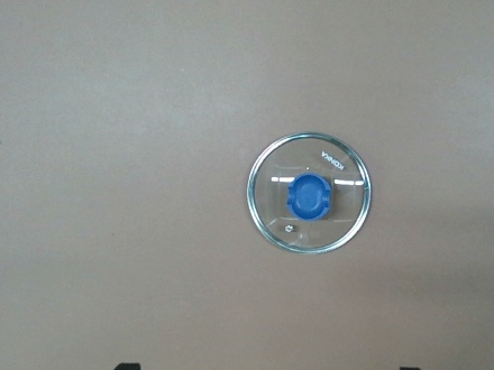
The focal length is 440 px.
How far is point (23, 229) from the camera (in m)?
0.642
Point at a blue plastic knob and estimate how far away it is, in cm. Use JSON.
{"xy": [309, 195], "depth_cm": 55.6}
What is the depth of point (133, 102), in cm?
60.5
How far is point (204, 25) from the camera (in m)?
0.585
